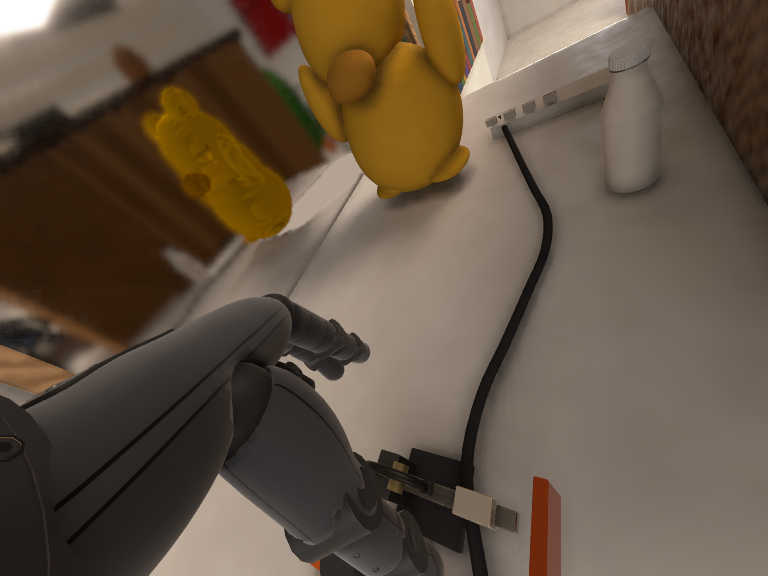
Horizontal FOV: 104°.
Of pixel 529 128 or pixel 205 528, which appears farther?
pixel 529 128

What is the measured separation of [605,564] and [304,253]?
98.2cm

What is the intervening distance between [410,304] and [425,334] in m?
0.094

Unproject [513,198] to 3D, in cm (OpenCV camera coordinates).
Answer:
(29.8, -20.6, 68.5)

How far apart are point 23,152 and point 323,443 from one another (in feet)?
2.784

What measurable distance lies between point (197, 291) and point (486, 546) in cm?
78.2

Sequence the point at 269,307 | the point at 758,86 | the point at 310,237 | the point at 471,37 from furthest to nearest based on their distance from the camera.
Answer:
the point at 471,37, the point at 310,237, the point at 758,86, the point at 269,307

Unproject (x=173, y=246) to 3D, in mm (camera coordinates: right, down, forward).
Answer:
(-514, -101, 727)

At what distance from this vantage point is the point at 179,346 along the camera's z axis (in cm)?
7.2

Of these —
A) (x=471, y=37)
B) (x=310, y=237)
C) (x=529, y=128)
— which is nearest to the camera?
(x=529, y=128)

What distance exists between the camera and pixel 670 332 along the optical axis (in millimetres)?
368

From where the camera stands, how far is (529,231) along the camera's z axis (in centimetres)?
59.5

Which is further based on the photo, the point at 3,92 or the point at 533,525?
the point at 3,92

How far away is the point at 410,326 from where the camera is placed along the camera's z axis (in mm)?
602

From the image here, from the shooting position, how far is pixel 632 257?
453mm

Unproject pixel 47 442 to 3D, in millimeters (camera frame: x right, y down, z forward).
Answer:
(-51, 23, 45)

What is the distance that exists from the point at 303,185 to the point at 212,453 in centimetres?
111.0

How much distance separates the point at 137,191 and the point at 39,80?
0.230 metres

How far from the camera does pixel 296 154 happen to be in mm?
1051

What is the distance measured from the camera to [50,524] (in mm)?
40

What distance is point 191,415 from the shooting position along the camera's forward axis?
5.9 centimetres

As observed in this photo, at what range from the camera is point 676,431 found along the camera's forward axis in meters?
0.312

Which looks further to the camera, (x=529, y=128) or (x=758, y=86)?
(x=529, y=128)
